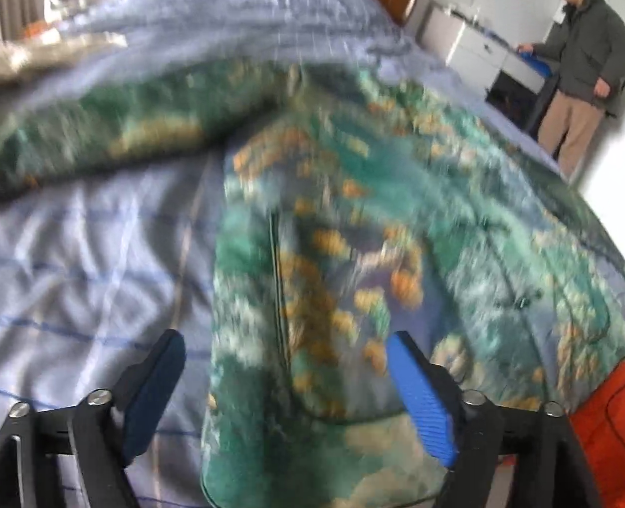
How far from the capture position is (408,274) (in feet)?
0.731

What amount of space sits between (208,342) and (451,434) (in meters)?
0.151

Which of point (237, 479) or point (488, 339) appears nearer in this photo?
point (237, 479)

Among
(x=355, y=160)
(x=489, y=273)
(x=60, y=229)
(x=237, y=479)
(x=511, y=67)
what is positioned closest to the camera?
(x=237, y=479)

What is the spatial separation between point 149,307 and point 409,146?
338 millimetres

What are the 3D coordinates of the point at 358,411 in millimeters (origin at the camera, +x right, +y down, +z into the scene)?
(27, 89, 156)

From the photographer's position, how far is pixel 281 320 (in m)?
0.177

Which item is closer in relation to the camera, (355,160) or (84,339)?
(84,339)

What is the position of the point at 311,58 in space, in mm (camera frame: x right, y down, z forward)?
(6, -402, 542)

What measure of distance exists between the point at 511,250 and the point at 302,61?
19.64 inches

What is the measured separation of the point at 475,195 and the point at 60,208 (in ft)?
1.395

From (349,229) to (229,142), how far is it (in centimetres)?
14.3

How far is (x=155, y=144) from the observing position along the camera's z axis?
22.6cm

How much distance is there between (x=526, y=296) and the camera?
0.779 ft

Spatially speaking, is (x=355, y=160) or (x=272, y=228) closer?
(x=272, y=228)

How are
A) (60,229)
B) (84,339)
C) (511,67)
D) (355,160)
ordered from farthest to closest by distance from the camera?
(511,67) > (355,160) > (60,229) > (84,339)

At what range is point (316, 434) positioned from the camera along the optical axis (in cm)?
14.4

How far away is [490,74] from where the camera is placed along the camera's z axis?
145.5 cm

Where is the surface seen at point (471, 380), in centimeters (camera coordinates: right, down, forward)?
(11.1, 8.6, 17.7)

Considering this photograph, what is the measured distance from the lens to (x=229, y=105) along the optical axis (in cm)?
27.5

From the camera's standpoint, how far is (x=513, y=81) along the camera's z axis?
1505 millimetres

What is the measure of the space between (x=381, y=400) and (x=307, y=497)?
7.0cm

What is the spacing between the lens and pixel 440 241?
25.8 centimetres
